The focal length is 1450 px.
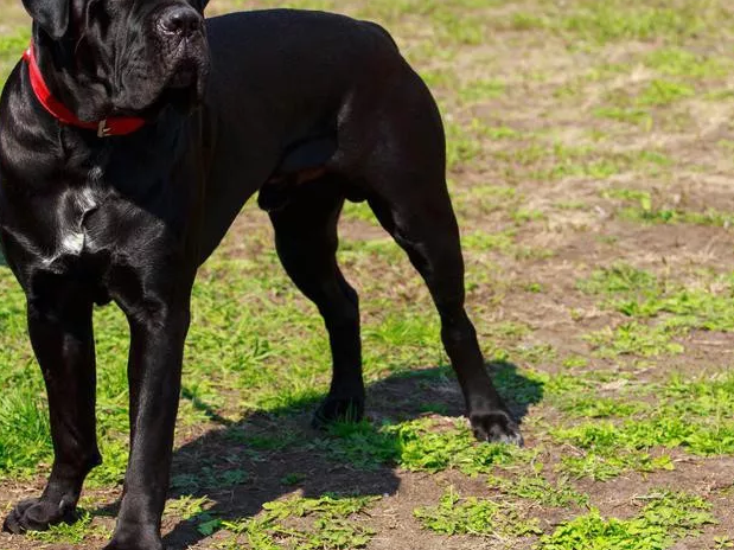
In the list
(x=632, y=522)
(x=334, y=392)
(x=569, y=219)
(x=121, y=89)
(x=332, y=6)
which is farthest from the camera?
(x=332, y=6)

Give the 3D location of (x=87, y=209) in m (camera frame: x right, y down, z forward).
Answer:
(-0.75, -0.18, 3.90)

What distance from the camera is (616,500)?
4.58m

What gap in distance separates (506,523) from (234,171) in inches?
53.7

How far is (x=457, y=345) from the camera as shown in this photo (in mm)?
5154

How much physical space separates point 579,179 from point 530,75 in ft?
7.72

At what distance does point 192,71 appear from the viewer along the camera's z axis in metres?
3.78

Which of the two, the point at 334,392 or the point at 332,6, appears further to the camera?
the point at 332,6

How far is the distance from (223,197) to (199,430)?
1.09m

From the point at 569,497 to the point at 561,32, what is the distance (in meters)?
7.41

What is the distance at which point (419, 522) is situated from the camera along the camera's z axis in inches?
176

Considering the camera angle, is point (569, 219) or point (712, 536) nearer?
point (712, 536)

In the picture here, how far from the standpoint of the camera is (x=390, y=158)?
482cm

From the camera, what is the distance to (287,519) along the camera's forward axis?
447 cm

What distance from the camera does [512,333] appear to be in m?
6.10

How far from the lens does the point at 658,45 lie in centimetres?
1103

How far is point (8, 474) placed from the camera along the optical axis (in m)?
4.75

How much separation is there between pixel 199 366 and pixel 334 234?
856mm

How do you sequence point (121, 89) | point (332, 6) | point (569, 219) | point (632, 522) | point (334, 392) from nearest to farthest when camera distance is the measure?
point (121, 89)
point (632, 522)
point (334, 392)
point (569, 219)
point (332, 6)

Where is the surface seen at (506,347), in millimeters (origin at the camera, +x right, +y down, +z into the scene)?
(576, 300, 5955)

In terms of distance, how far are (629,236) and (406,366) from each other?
1906 millimetres

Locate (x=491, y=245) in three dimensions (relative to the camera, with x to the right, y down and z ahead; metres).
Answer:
(0.61, -0.14, 7.14)

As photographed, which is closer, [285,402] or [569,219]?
[285,402]
